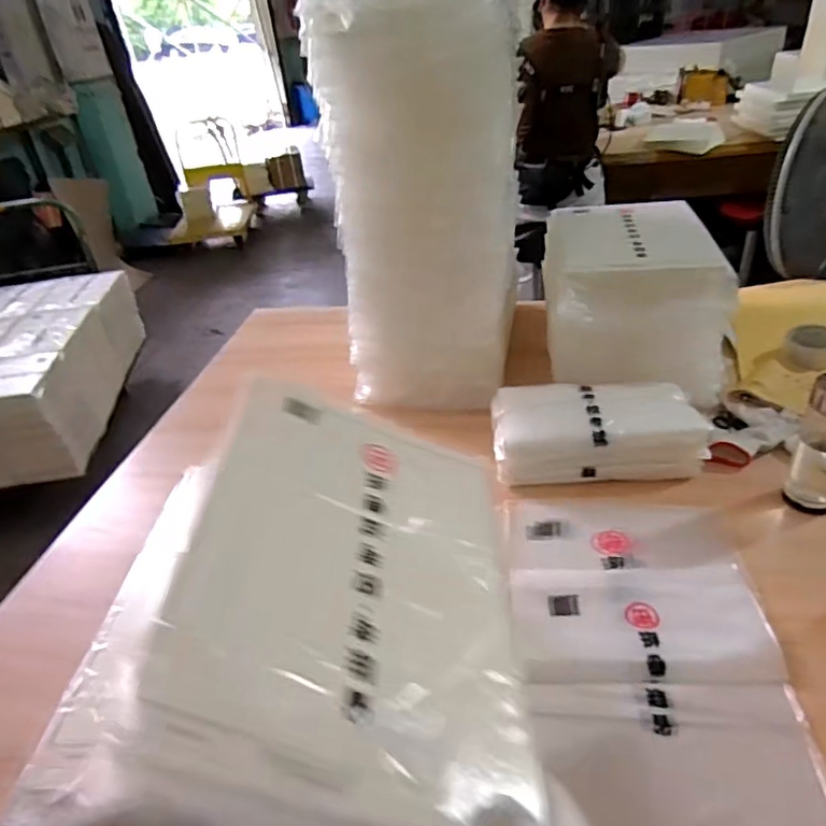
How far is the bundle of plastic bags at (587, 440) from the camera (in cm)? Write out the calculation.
Endpoints: (492, 437), (712, 427)
Physical size ≈ 34.4 cm
Size in pixels = √((712 − 492)² + (437 − 427)²) = 220 px
Focal length ≈ 610 px
Distance from the camera = focal length × physical size / size in pixels = 610 × 34.4 / 220 = 95.4 cm
